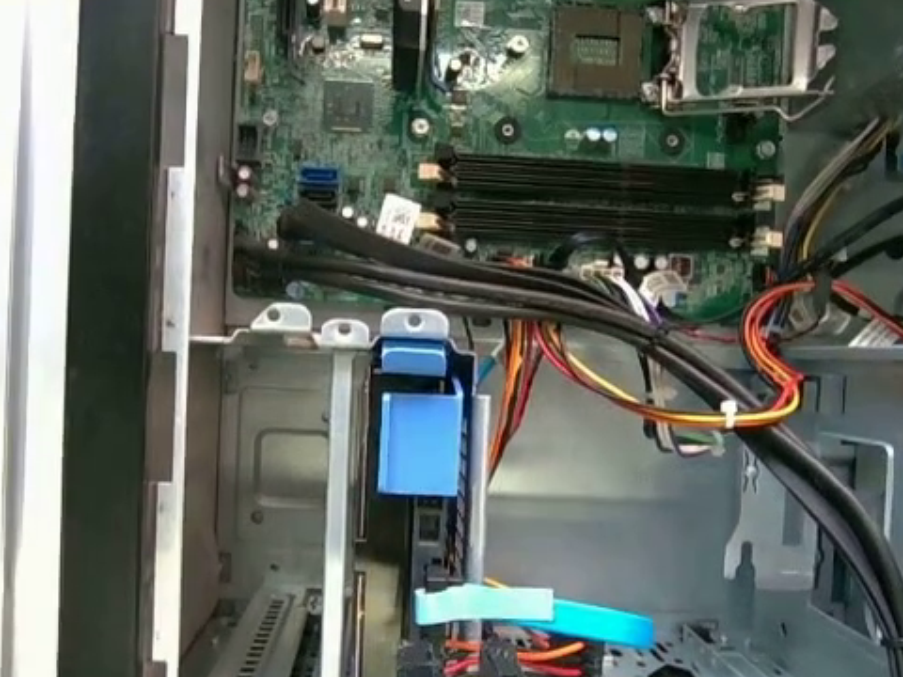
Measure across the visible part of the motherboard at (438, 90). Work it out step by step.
True span ≈ 24.6 cm
Opposite edges: (240, 74), (783, 120)
Apparent span = √((783 - 240)² + (120 - 74)²) = 545 px
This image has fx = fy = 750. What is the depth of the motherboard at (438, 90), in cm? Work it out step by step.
Distance from the camera = focal length · true span / apparent span = 750 · 24.6 / 545 = 33.9 cm
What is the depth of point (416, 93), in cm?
32.9
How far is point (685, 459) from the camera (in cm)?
35.7
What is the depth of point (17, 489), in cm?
34.8
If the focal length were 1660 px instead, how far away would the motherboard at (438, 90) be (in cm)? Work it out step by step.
Distance from the camera = focal length · true span / apparent span = 1660 · 24.6 / 545 = 74.9 cm
